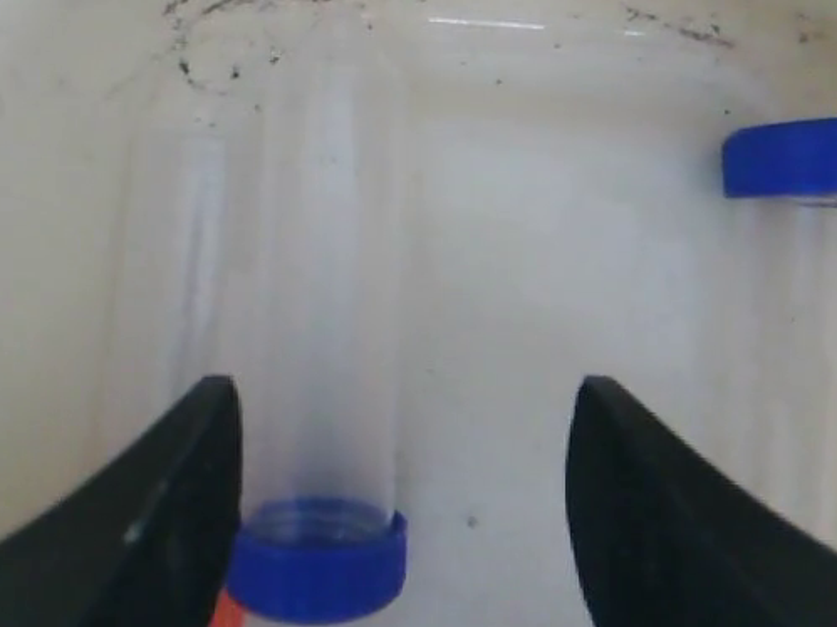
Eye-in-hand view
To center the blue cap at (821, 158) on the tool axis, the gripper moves 7.7 cm to the right and 2.8 cm up.
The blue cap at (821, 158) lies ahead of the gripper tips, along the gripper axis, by 4.8 cm.
